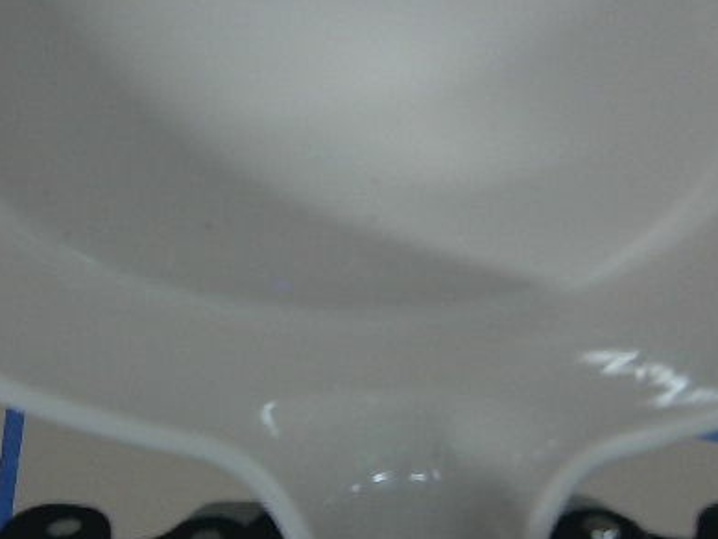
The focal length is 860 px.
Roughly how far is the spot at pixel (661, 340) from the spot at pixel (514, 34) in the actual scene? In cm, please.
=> 7.3 centimetres.
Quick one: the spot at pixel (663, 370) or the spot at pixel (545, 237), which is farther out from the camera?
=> The spot at pixel (545, 237).
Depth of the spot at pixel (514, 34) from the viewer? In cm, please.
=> 18.8 centimetres.
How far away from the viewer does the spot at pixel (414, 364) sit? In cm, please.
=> 15.6 centimetres.
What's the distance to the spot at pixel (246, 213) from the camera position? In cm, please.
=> 18.4 centimetres.
